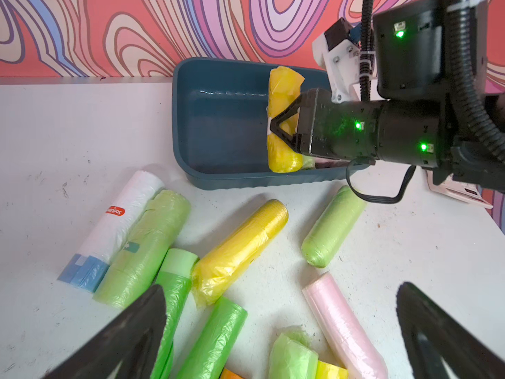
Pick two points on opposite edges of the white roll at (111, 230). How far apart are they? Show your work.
Physical size ≈ 3.9 cm
Opposite edges: (98, 221), (125, 239)
Apparent size = √((125 - 98)² + (239 - 221)²) = 32 px
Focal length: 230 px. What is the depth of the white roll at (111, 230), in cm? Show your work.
Depth = focal length · physical size / apparent size = 230 · 3.9 / 32 = 28.0 cm
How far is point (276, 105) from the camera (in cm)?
33.5
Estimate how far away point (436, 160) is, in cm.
19.2
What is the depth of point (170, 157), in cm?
40.1
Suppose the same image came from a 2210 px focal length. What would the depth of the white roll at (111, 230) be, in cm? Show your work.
Depth = focal length · physical size / apparent size = 2210 · 3.9 / 32 = 269.3 cm
